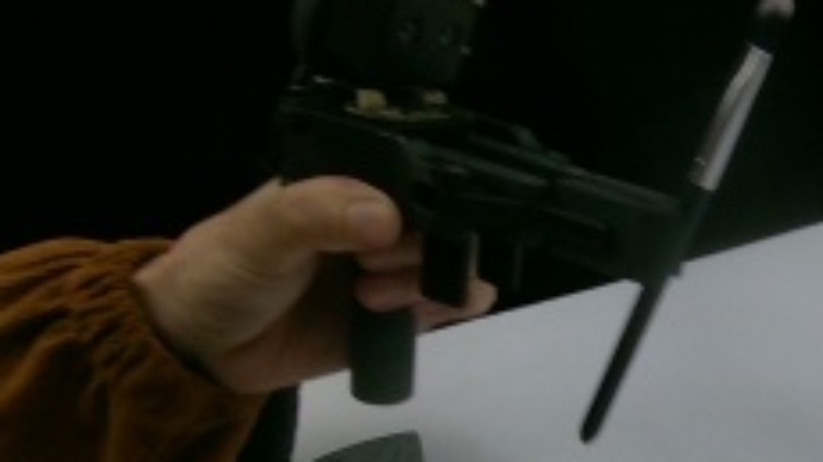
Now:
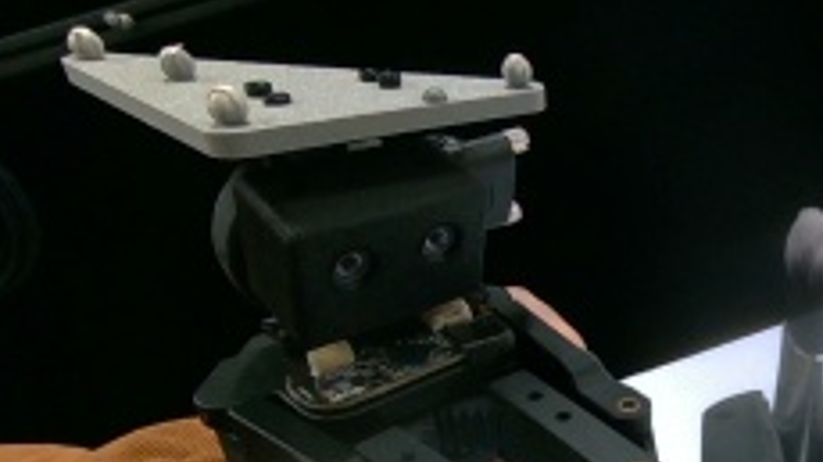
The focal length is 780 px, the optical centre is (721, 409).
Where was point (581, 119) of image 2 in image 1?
hidden
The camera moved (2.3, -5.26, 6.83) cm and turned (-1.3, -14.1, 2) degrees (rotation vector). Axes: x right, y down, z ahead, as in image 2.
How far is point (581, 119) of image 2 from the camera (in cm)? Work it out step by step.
Match in image 1: hidden, so can't triangulate
Depth by eye ≈ 100.2 cm
